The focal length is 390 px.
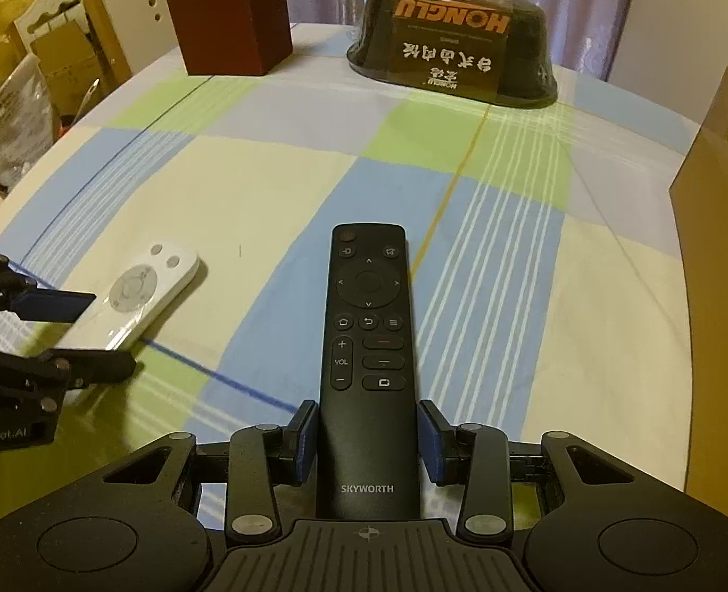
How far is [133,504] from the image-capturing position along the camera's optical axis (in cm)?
5.4

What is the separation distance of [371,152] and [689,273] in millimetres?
235

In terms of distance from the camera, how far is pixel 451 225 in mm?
226

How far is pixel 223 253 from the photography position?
22.0 cm

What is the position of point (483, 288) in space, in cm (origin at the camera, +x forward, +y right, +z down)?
(20.1, 6.2, -0.4)

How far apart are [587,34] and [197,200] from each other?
125.1cm

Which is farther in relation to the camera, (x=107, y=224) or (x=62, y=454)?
(x=107, y=224)

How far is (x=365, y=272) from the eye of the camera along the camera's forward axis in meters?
0.174

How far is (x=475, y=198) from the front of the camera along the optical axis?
239 millimetres

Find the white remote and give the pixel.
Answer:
(140, 298)

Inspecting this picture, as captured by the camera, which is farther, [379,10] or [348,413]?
[379,10]

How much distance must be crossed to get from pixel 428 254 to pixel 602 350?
0.353 ft

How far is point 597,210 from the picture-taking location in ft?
0.772

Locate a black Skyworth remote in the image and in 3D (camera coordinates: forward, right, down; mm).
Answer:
(369, 330), at (155, 2, 13)

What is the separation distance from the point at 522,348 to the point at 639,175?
0.213 metres

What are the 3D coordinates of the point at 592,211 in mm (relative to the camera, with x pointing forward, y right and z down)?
(235, 154, -59)

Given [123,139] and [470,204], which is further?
[123,139]

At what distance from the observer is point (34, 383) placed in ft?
0.366

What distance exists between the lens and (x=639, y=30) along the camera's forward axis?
2.316ft
